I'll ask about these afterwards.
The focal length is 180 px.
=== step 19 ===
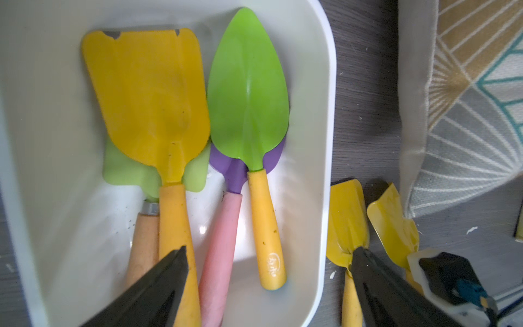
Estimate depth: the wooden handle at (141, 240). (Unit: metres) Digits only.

0.131

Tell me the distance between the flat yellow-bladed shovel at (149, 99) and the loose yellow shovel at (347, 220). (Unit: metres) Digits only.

0.215

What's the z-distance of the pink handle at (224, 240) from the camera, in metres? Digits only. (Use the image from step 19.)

0.148

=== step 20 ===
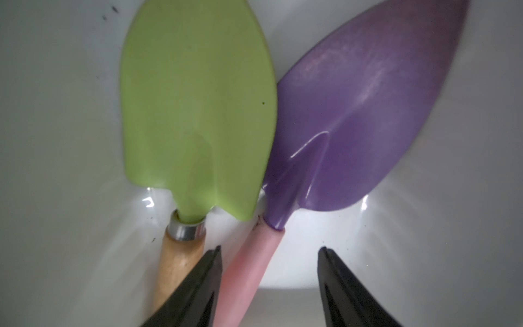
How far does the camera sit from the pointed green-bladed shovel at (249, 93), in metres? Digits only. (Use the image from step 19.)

0.136

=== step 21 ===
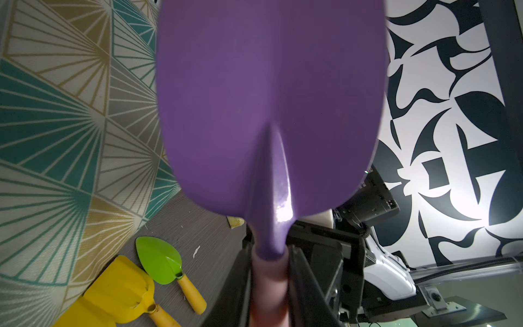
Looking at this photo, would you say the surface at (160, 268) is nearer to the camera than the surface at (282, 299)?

No.

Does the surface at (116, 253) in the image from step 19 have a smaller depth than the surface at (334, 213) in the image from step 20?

No.

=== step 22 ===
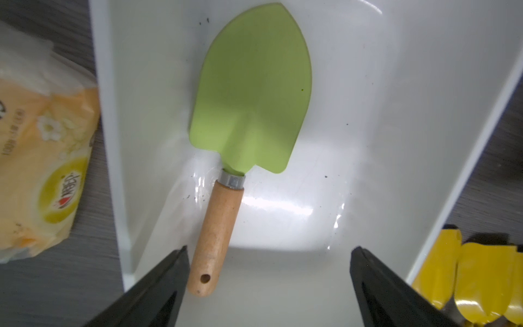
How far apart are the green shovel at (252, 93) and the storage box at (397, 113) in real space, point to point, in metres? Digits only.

0.105

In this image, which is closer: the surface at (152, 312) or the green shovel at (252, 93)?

surface at (152, 312)

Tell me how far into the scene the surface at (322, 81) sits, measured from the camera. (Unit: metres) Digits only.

0.130

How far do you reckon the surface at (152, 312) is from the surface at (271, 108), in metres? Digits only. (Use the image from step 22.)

0.111

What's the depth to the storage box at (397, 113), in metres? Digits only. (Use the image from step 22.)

0.132

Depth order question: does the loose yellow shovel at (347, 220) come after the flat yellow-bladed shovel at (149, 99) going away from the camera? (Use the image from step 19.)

Yes.

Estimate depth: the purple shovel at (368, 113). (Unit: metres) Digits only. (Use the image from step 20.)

0.080

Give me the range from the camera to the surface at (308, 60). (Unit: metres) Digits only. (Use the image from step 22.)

0.114

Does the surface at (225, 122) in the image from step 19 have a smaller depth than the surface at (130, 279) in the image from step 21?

Yes.

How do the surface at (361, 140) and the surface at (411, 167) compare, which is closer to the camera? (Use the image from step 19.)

surface at (411, 167)

